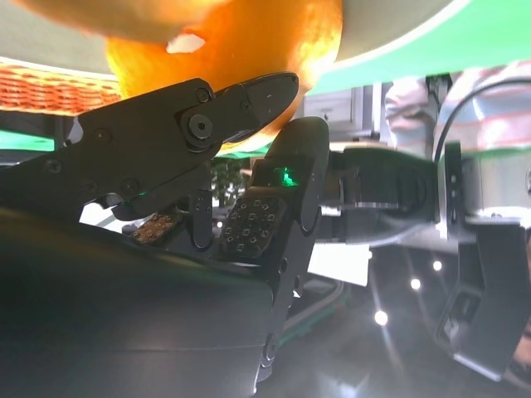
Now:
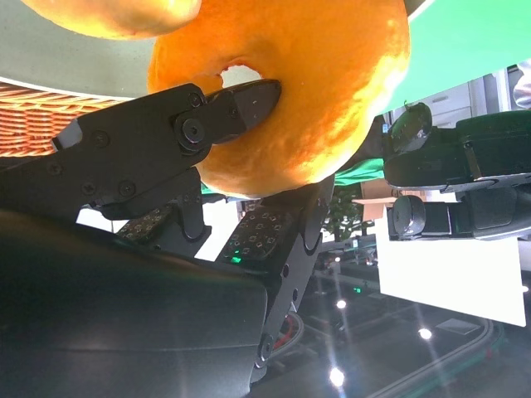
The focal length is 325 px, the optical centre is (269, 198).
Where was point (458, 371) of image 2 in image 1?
[313, 323]
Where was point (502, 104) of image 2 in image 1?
[375, 101]
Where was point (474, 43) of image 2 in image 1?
hidden
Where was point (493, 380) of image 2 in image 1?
[338, 327]
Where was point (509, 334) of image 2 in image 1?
[353, 291]
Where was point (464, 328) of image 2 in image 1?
[321, 287]
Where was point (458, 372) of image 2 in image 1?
[313, 324]
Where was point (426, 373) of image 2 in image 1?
[289, 326]
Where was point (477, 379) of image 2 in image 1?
[327, 328]
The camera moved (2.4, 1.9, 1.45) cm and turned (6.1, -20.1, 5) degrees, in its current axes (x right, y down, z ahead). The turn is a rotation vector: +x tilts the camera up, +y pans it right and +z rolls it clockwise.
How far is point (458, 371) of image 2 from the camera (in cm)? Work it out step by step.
In image 1: (313, 323)
Lens distortion: small
Without the rotation = (313, 323) rotated by (-6.1, 20.1, -5) degrees = (462, 374)
Parallax in x = 462 - 458 = 4 px, too small to triangulate
Estimated depth ≈ 324.4 cm
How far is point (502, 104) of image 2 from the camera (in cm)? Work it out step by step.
In image 1: (375, 101)
Lens distortion: small
Without the rotation = (375, 101) rotated by (-6.1, 20.1, -5) degrees = (508, 107)
Parallax in x = 508 - 502 = 6 px, too small to triangulate
Estimated depth ≈ 155.6 cm
